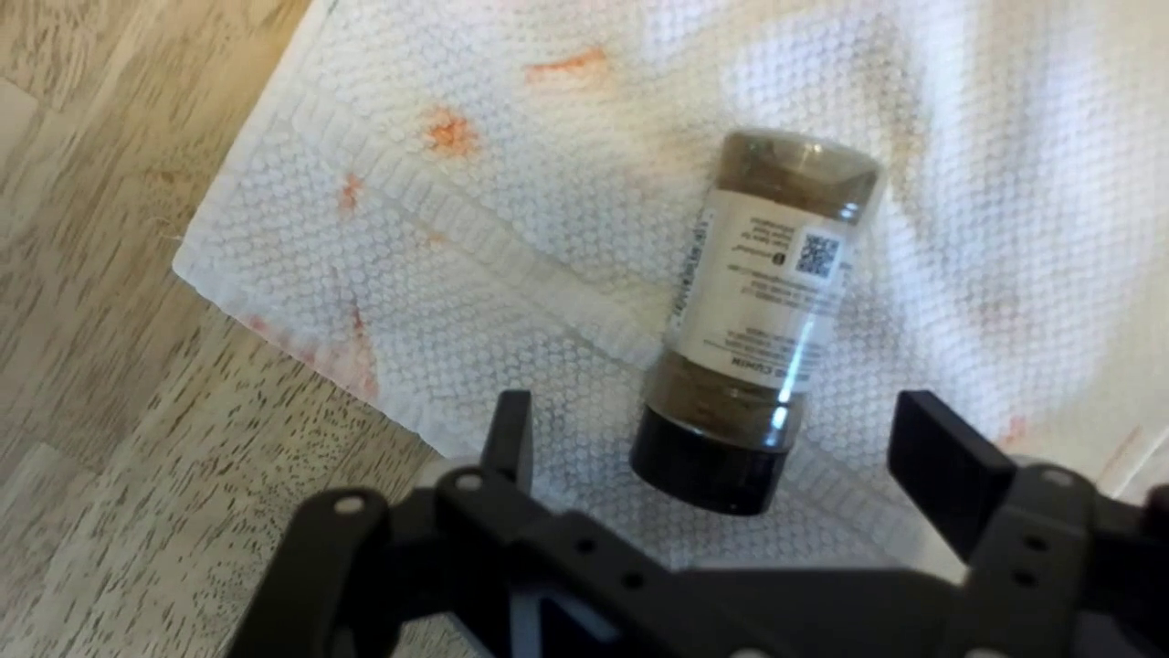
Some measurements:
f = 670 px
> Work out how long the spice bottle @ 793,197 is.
10.9 cm
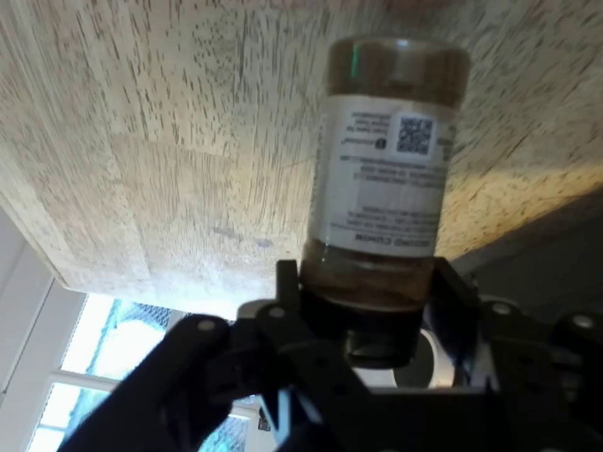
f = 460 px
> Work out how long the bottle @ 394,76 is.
7.9 cm
